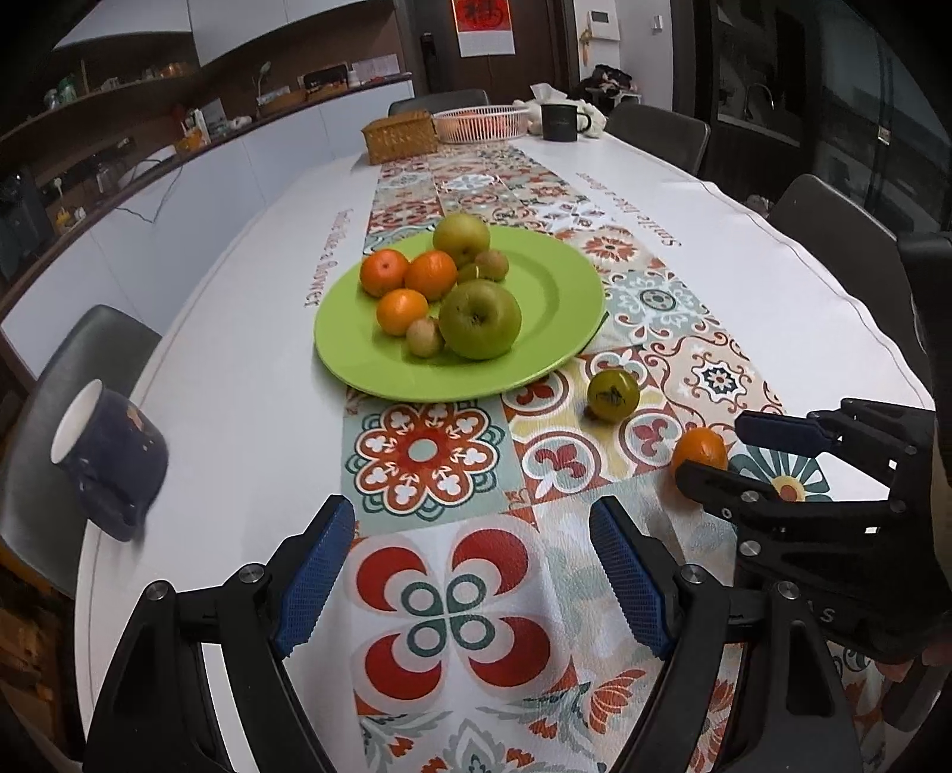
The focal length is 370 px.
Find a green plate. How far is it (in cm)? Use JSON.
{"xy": [548, 297], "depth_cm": 26.4}
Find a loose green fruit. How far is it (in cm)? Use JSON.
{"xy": [611, 395], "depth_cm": 18.3}
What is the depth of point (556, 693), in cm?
11.7
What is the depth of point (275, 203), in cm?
64.5
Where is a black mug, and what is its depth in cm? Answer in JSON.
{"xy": [558, 121], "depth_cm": 63.3}
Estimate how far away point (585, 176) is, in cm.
47.9
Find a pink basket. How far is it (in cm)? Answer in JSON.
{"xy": [482, 123], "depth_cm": 66.4}
